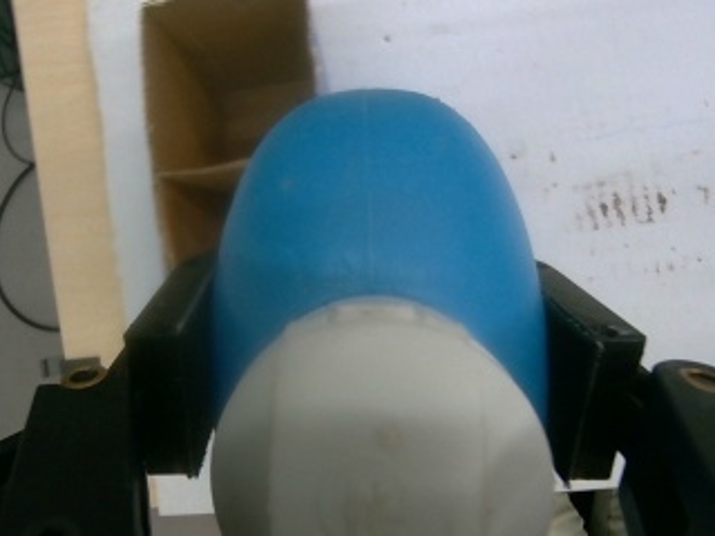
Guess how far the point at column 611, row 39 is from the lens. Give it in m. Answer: It's about 0.419 m away.
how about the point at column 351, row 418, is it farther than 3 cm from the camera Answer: Yes
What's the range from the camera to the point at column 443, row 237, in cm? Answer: It's 7.7 cm away.
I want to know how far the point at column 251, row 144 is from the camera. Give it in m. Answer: 0.426 m or so.
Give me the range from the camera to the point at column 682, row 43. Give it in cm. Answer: The camera is 41.7 cm from the point at column 682, row 43.
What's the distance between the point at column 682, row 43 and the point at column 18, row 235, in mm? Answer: Just about 1322 mm.
